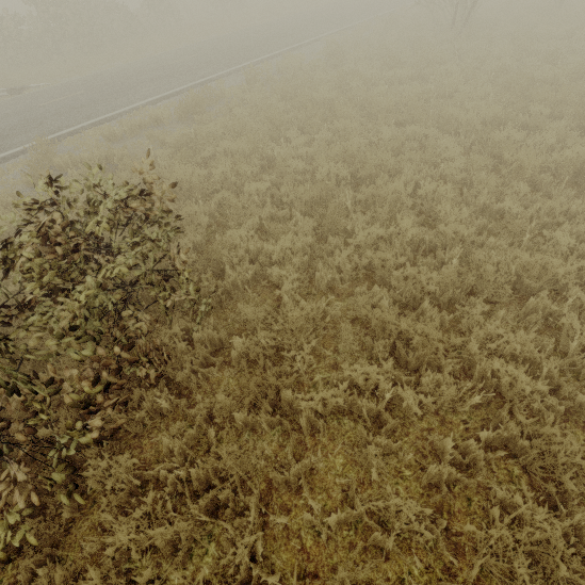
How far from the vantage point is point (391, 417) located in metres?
3.69

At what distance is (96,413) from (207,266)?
2.55 metres

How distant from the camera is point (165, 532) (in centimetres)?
290

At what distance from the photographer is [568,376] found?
381 centimetres

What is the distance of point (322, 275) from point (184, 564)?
354cm

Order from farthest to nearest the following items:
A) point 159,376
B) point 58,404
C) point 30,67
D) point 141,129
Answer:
point 30,67 → point 141,129 → point 58,404 → point 159,376

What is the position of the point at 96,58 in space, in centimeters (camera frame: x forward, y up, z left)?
(1845, 1307, 1091)

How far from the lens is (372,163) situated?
6.54 meters

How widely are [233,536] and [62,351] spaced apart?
2167mm

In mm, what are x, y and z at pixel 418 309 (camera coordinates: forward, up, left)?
(4371, -209, -1598)

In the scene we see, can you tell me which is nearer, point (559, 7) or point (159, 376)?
point (159, 376)

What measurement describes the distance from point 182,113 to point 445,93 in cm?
774

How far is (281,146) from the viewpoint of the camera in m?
8.12

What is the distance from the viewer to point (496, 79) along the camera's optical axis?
406 inches

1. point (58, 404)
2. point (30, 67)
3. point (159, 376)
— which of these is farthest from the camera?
point (30, 67)

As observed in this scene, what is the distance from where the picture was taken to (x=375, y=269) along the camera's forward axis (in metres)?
5.19

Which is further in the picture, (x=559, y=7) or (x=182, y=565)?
(x=559, y=7)

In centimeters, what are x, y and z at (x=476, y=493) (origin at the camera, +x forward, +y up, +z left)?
(315, -181, -166)

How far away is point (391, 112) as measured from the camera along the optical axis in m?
8.68

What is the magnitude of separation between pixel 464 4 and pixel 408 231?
14.9 meters

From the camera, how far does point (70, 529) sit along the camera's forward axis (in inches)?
128

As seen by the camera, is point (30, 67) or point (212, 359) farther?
point (30, 67)

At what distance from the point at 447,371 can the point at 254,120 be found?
8.53 m
